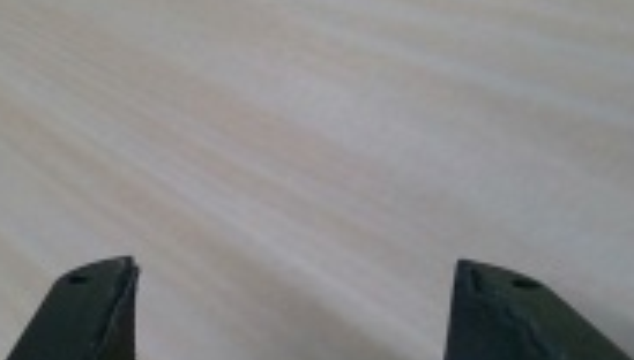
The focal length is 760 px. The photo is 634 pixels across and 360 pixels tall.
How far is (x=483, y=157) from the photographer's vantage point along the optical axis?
14.5 centimetres

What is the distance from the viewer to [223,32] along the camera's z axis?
18.3cm

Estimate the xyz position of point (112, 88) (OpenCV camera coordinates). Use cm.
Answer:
(-5.1, -2.3, 18.6)

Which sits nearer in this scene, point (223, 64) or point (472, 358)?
point (472, 358)

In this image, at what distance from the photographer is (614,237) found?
130mm

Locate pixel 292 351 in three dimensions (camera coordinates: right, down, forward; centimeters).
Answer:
(-0.5, 3.1, 13.6)

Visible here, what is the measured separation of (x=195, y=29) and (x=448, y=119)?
70 millimetres

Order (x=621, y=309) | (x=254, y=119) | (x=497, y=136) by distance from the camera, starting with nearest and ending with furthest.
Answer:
(x=621, y=309) < (x=497, y=136) < (x=254, y=119)

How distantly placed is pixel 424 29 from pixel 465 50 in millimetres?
11

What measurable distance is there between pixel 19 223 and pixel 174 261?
47 millimetres

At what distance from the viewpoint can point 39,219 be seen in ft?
0.566

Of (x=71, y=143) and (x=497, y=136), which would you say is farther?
(x=71, y=143)

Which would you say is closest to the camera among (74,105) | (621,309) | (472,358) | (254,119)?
(472,358)

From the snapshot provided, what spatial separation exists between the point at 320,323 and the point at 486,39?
6.6 centimetres

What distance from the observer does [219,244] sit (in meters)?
0.153

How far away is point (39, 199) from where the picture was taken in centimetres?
17.6

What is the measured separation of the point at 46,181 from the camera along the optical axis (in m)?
0.178

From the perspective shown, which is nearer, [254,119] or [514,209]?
[514,209]

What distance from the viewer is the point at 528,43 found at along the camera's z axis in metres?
0.154

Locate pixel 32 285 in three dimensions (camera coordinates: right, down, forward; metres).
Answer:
(-0.064, 0.024, 0.163)

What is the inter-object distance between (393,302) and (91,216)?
0.242 feet

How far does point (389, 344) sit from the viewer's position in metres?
0.132
